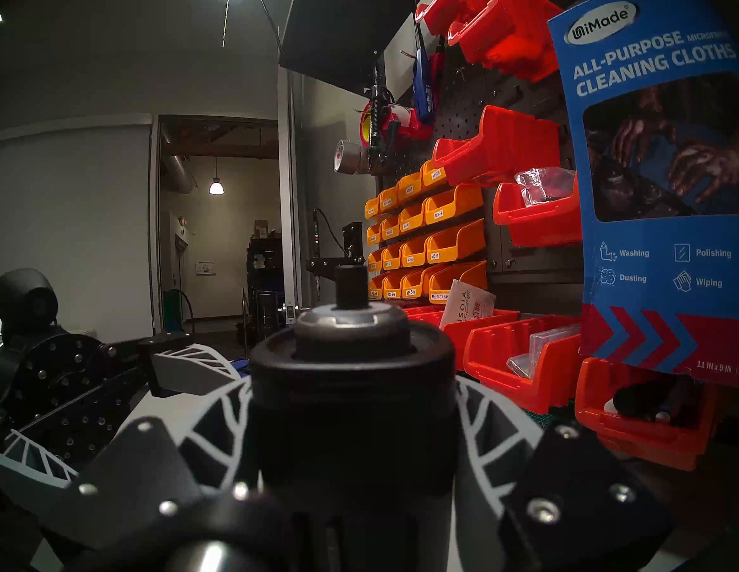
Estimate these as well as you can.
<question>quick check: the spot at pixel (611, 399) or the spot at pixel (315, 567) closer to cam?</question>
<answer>The spot at pixel (315, 567).</answer>
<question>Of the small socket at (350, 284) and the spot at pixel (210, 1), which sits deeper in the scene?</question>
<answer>The spot at pixel (210, 1).</answer>
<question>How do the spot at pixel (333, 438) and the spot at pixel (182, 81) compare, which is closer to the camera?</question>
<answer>The spot at pixel (333, 438).</answer>
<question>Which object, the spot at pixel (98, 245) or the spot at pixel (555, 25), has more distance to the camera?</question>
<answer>The spot at pixel (98, 245).</answer>
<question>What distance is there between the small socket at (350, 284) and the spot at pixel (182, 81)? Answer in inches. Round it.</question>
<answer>114 inches.</answer>
